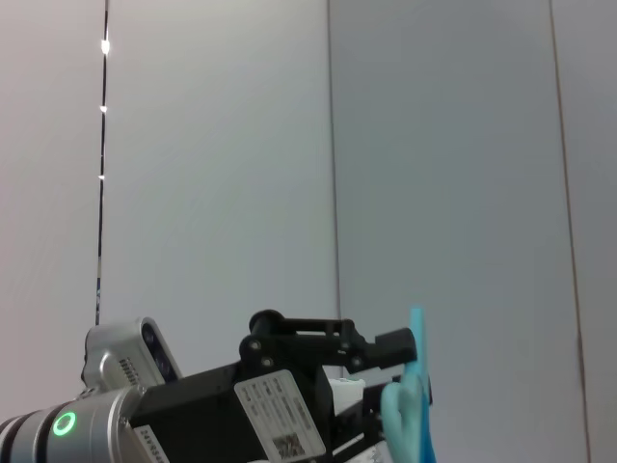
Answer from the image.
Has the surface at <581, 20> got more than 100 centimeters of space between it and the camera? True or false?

False

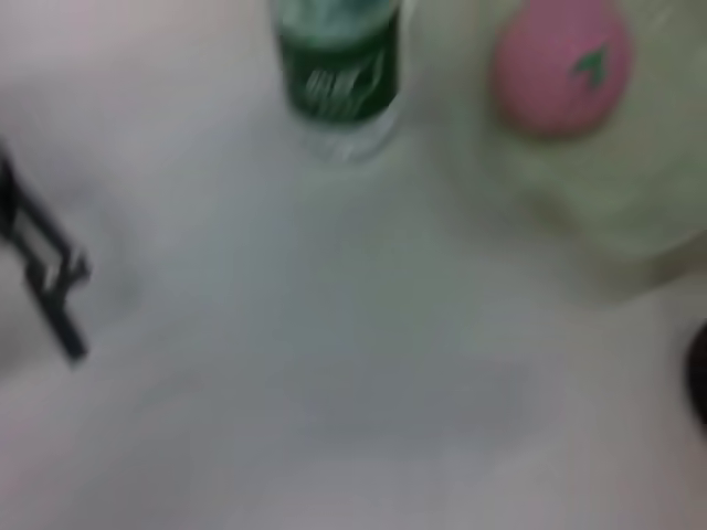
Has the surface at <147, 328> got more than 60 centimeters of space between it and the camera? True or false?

False

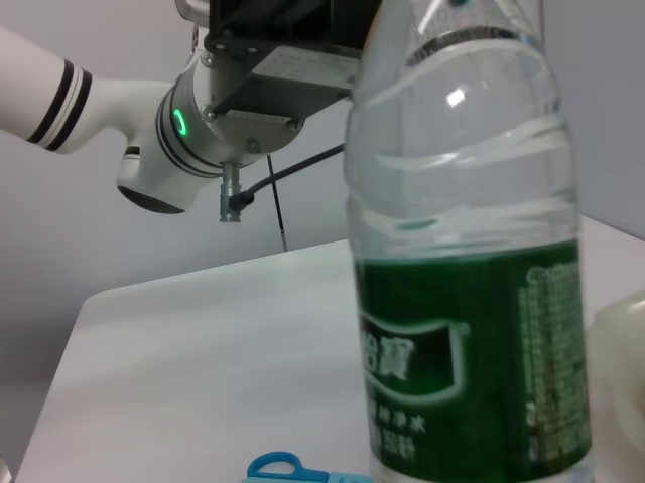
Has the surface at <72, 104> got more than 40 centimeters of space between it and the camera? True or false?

False

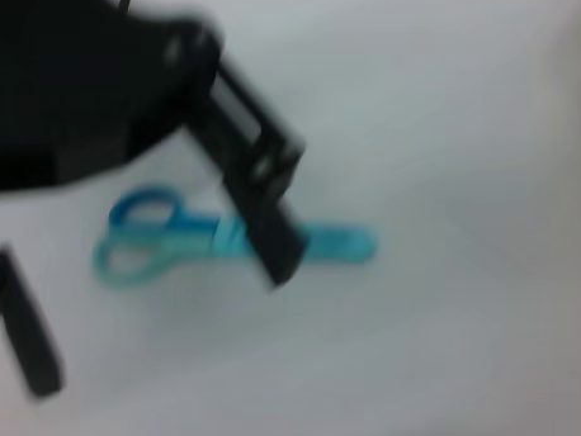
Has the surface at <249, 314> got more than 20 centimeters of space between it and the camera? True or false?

True

